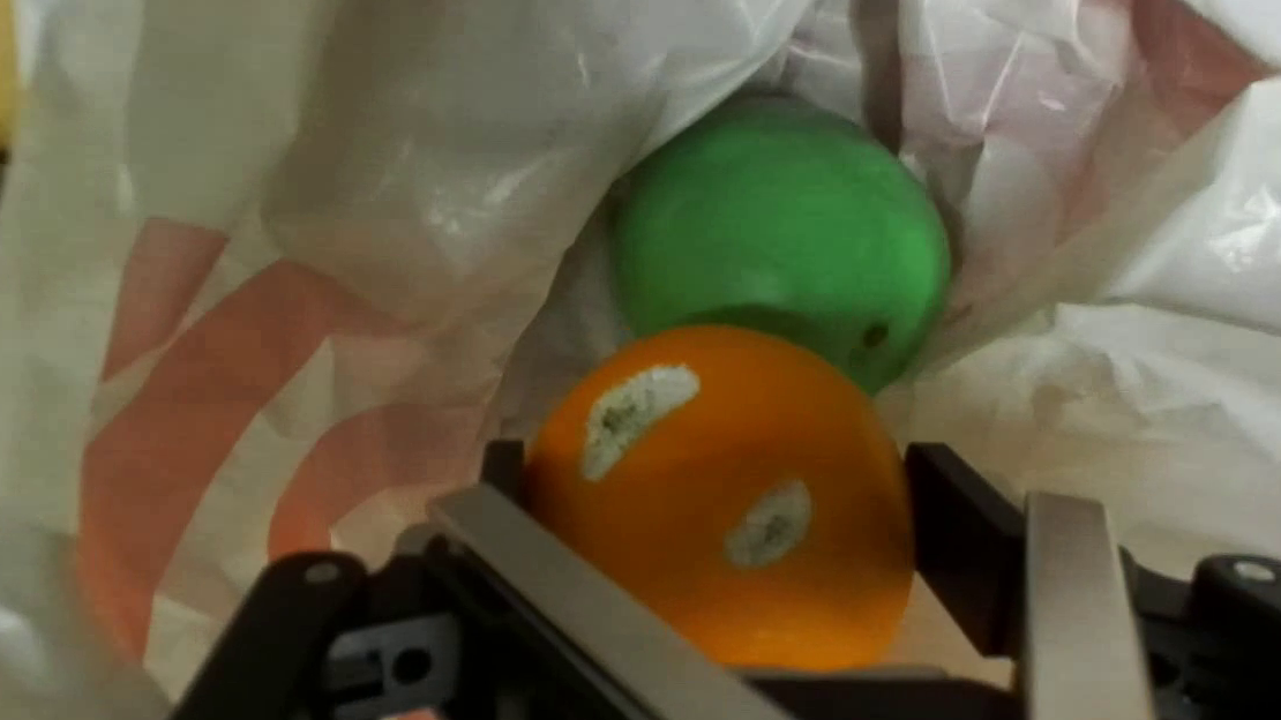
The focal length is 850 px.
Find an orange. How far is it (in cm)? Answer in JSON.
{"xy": [711, 492], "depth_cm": 13.7}
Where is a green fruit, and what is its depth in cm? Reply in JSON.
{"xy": [776, 231], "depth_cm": 18.3}
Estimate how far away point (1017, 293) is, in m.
0.221
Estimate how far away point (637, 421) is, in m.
0.143
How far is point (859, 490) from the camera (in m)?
0.142
